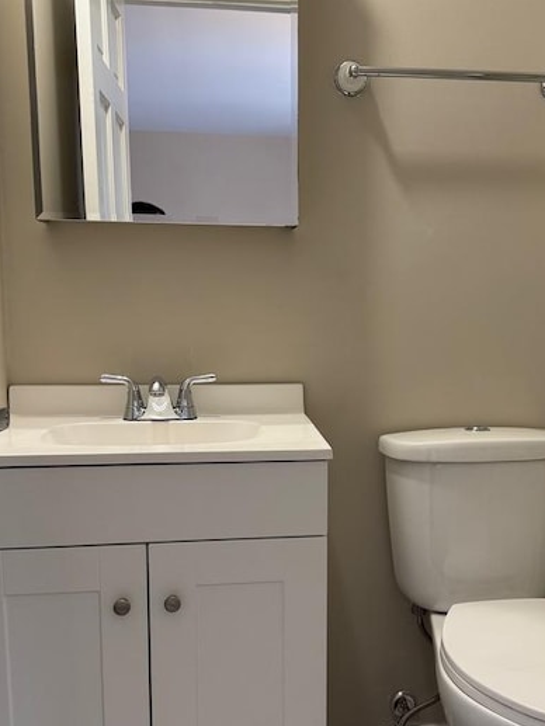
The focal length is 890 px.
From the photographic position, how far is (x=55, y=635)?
4.84ft

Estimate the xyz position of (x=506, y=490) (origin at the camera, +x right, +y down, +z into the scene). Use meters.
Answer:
(0.47, 0.26, 1.74)

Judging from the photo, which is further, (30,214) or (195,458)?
(30,214)

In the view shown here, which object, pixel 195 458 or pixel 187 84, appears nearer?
pixel 195 458

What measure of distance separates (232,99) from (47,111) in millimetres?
357

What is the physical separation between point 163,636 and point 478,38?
1357mm

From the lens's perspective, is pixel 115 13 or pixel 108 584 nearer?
pixel 108 584

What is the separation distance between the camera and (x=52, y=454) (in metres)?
1.44

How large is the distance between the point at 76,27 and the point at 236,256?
1.71ft

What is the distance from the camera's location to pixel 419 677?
197cm

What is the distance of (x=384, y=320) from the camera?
1.92m

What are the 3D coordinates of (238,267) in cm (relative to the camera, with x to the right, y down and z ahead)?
(-7, -20, 189)

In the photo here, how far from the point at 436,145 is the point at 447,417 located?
58 cm

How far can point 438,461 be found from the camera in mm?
1728

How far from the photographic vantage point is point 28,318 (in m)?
1.86

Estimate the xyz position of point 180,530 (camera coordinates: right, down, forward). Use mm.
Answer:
(-153, 280, 1481)

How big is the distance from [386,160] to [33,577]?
1.09 meters

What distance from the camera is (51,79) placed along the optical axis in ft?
5.88

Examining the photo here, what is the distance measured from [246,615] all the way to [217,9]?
1.16m

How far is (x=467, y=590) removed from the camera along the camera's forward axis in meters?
1.76

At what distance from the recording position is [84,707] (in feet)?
4.86
